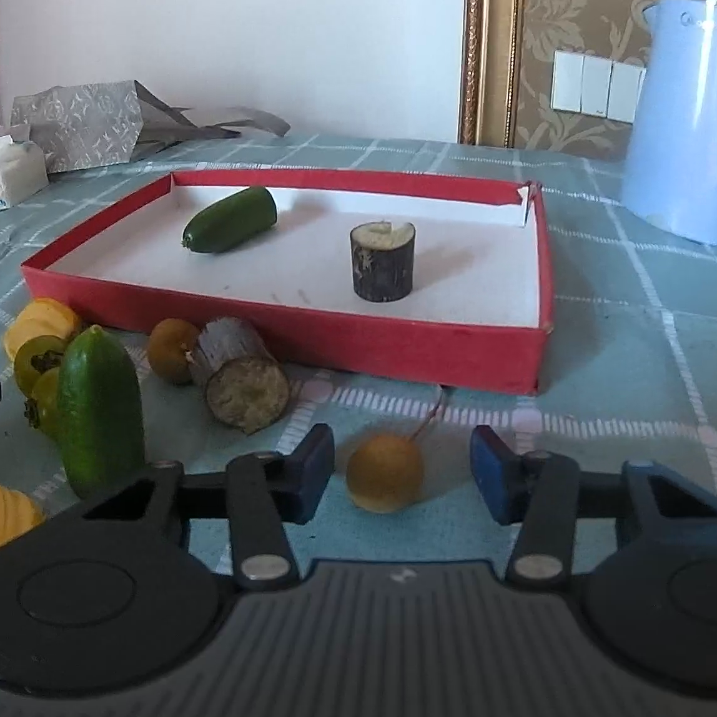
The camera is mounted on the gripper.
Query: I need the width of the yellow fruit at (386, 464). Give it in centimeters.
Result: 2.5
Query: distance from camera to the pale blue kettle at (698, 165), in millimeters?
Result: 339
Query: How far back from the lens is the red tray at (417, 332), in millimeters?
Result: 182
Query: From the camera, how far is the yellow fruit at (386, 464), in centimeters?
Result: 14.1
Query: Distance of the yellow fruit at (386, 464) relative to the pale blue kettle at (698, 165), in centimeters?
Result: 38.3
